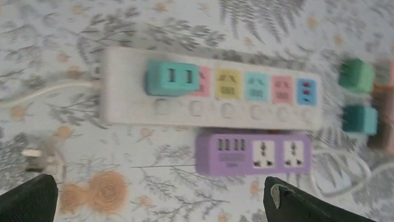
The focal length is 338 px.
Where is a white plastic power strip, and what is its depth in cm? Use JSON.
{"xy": [228, 101], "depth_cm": 39.2}
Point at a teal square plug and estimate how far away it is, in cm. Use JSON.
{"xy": [172, 77], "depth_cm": 31.2}
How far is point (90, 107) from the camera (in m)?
0.358
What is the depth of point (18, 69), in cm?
32.9
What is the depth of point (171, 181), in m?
0.394
